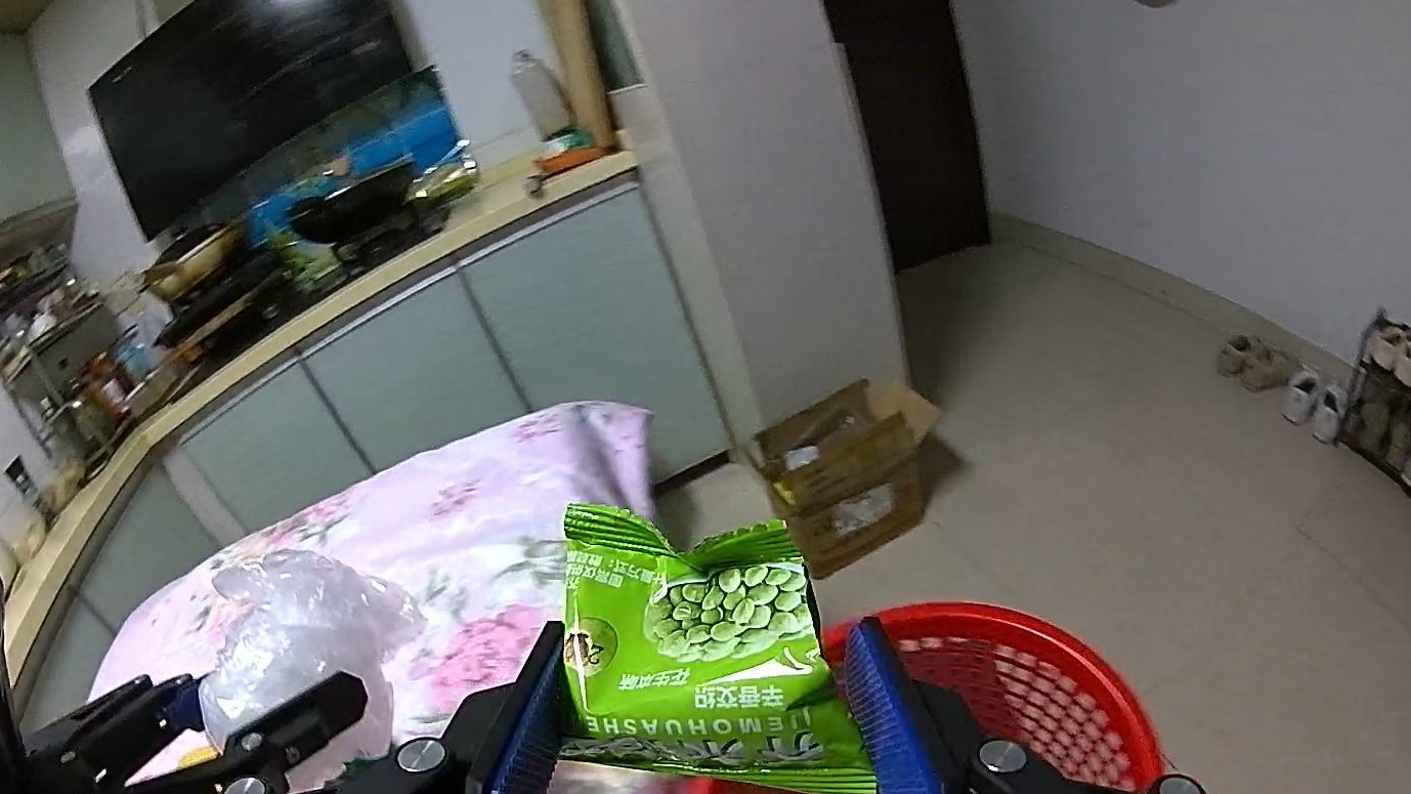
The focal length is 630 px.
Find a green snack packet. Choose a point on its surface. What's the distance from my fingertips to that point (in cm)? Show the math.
Where the fingertips would meet: at (717, 656), depth ≈ 12.9 cm
Green snack packet: at (693, 658), depth ≈ 9.6 cm
Ahead = object depth − fingertip depth = 9.6 − 12.9 = -3.3 cm
Right of the fingertips ≈ -0.4 cm
Down from the fingertips ≈ -0.9 cm
Total distance = √(ahead² + right² + down²) = √((-3.3)² + (-0.4)² + (-0.9)²) = 3.4 cm
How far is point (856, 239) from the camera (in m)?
1.016
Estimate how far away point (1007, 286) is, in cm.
181.6
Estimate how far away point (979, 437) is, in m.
1.337
